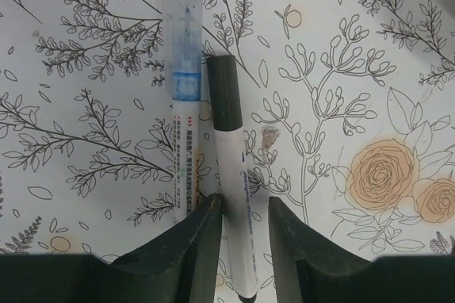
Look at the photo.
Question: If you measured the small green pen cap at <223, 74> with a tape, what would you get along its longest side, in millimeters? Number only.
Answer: 30

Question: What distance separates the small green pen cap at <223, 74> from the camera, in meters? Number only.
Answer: 0.125

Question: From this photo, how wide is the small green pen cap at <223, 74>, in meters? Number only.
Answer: 0.012

